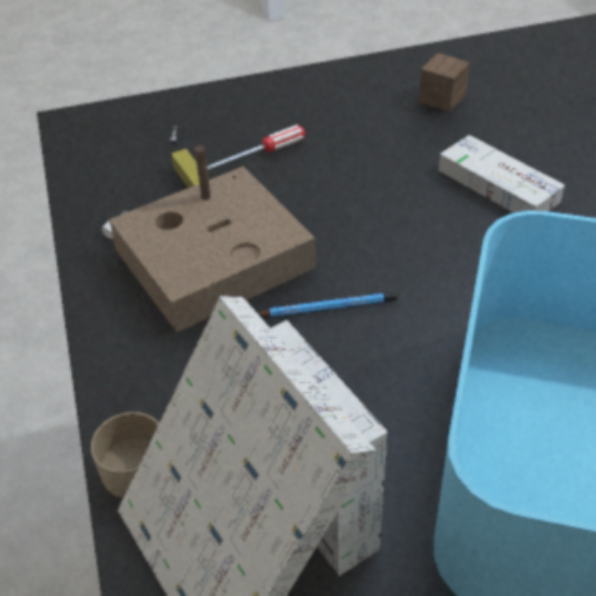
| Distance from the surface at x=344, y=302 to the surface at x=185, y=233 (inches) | 6.7 |
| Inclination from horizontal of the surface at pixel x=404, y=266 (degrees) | 0 |
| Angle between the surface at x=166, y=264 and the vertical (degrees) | 90 |
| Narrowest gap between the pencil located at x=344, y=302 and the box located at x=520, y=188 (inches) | 7.0 |
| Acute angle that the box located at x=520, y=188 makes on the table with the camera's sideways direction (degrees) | 47 |
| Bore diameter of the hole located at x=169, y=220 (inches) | 1.1 |
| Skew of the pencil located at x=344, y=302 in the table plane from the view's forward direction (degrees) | 84 |
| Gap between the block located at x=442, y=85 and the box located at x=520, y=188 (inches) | 3.3 |
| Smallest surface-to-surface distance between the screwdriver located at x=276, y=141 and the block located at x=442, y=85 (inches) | 6.3 |
